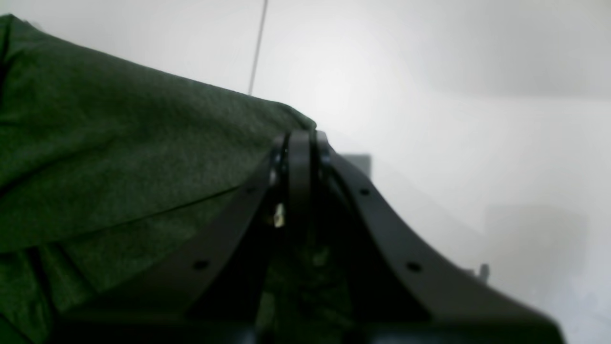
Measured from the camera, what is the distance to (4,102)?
0.459ft

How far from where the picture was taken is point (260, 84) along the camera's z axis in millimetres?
142

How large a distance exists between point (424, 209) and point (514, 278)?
0.065 meters

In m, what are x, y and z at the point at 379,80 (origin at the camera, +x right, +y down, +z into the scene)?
(0.038, -0.047, 0.136)

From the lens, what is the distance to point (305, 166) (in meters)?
0.095

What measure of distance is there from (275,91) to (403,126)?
7.1 cm

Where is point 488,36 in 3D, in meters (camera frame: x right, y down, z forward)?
(0.090, -0.067, 0.127)

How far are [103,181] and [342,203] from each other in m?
0.133

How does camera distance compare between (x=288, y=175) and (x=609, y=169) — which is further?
(x=609, y=169)

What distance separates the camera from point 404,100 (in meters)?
0.136

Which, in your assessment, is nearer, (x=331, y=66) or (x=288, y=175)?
(x=288, y=175)

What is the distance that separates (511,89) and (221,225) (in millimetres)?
151

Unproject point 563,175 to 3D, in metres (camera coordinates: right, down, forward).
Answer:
(0.134, 0.001, 0.135)

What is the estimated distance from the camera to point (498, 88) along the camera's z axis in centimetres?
13.1

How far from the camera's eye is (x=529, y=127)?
5.23 inches

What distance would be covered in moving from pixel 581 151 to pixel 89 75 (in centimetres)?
26.4

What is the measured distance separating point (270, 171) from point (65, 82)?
5.39 inches

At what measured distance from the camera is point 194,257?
0.058 metres

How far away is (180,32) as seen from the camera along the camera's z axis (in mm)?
141

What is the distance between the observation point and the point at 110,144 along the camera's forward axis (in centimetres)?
14.0
